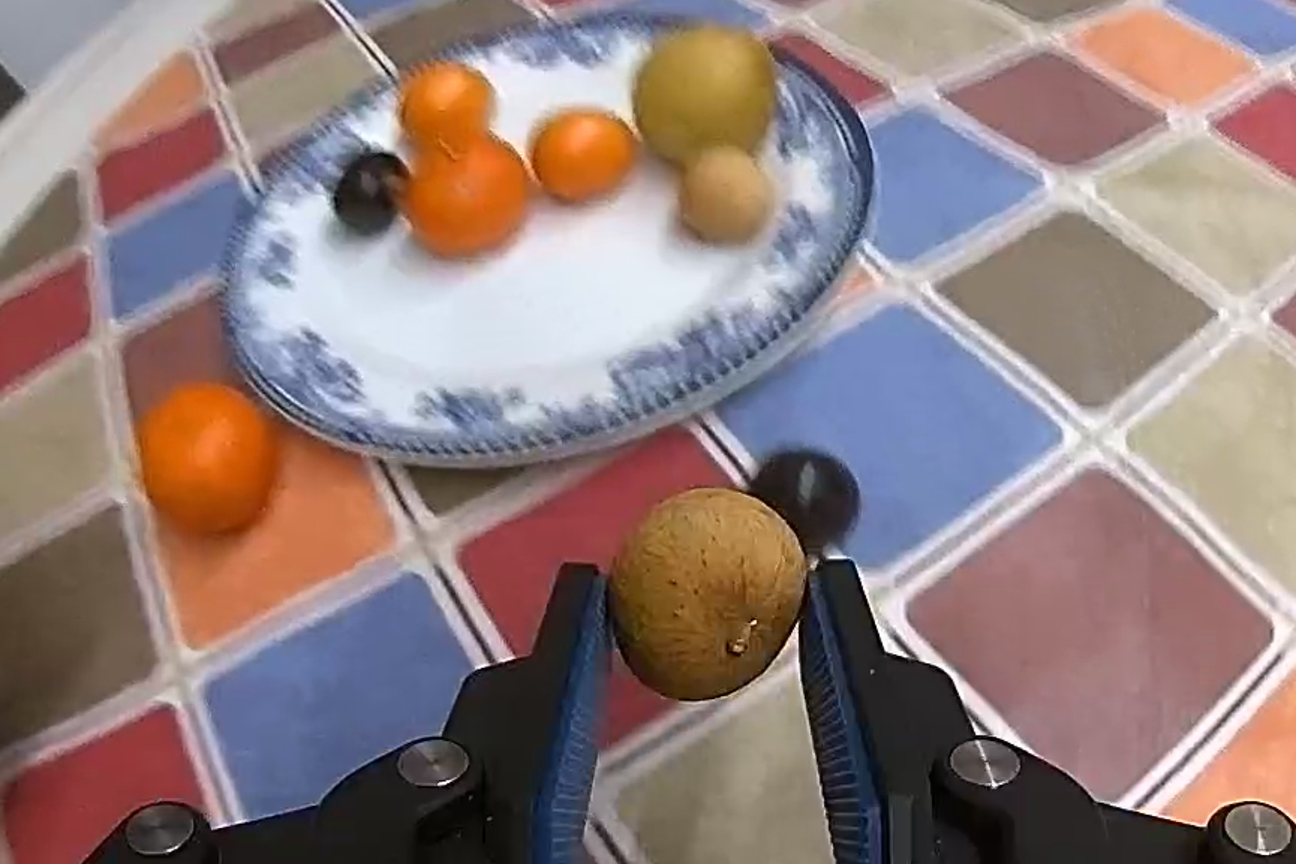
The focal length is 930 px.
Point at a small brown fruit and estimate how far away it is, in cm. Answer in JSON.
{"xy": [710, 613], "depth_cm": 10.5}
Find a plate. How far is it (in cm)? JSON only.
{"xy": [767, 297], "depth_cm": 25.0}
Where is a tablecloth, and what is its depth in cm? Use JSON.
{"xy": [1140, 358], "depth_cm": 23.8}
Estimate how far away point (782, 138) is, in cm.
30.3
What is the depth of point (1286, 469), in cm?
20.8
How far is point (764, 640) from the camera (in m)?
0.109
